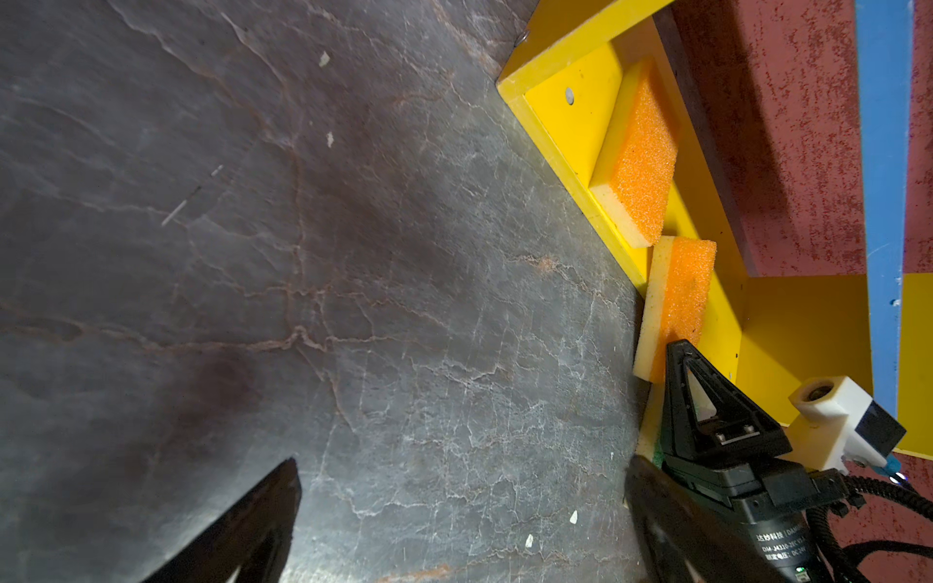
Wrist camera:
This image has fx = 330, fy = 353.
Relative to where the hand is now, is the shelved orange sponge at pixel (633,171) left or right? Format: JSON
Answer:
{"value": "right"}
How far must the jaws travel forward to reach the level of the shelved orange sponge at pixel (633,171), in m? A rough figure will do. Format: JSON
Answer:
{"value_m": 0.17}
